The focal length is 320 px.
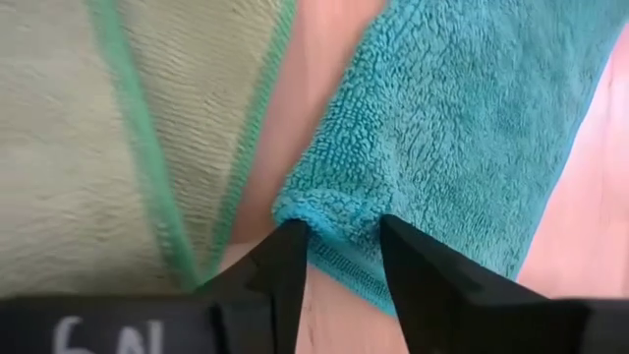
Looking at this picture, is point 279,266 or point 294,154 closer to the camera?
point 279,266

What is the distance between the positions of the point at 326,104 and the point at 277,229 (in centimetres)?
5.8

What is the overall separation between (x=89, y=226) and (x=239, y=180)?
4.5cm

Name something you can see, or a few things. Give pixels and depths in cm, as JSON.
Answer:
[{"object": "teal towel", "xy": [462, 128], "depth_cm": 15.3}]

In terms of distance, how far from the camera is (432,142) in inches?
5.68

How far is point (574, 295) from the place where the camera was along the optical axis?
23.6 centimetres

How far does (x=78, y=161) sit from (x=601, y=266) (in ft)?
1.140

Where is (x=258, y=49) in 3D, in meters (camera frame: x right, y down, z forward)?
(-0.019, -0.044, 0.109)

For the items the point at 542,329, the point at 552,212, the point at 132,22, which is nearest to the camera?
the point at 542,329

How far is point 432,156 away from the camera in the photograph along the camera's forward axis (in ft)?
0.476

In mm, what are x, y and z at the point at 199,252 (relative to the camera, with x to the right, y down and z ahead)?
(-37, 24, 103)

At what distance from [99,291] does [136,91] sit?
2.19 inches

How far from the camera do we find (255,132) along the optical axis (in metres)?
0.111

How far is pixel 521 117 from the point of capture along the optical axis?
17.6cm

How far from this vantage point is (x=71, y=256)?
0.264ft

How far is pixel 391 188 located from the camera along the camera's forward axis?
13.0 cm

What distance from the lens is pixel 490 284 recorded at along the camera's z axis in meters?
0.061

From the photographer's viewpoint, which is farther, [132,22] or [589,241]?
[589,241]
